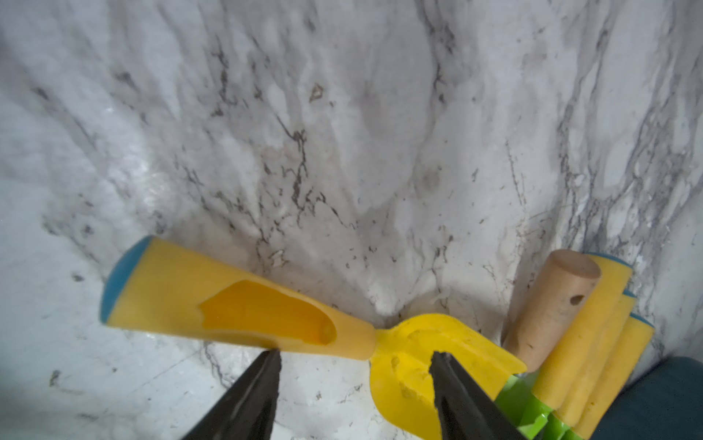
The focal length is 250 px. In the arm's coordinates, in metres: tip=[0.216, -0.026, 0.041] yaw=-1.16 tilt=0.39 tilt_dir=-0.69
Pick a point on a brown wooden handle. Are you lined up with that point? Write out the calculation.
Brown wooden handle: pixel (569, 275)
Going straight down, the gripper lands at: (344, 341)
Error right in the picture ~ 0.112 m
Error up in the picture ~ 0.018 m
Picture right, in the arm's axes = (cos(yaw), sin(yaw)) = (cos(-1.16), sin(-1.16)) = (0.399, -0.917)
Picture up, in the arm's axes = (-sin(yaw), cos(yaw)) = (0.917, 0.399)
Move = error right * picture right + error up * picture up = 0.112 * (0.399, -0.917) + 0.018 * (0.917, 0.399) = (0.061, -0.096) m
Target = tip + move = (0.216, -0.026) + (0.061, -0.096) = (0.277, -0.122) m
Length of the move = sqrt(0.061**2 + (-0.096)**2) = 0.114 m
Lined up (within 0.02 m)? 0.114 >= 0.02, so no
